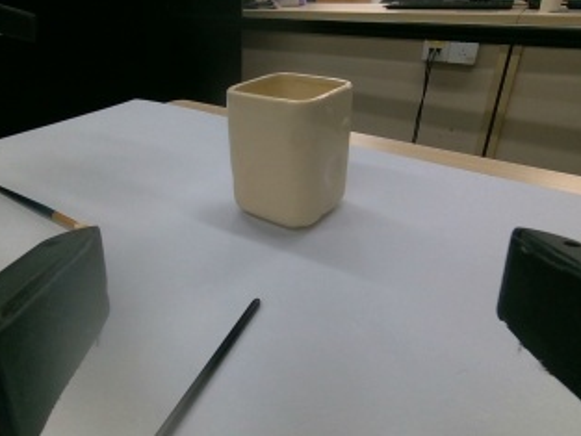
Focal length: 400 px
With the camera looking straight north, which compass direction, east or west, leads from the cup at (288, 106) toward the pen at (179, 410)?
west

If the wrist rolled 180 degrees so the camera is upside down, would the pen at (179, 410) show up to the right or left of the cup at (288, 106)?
right

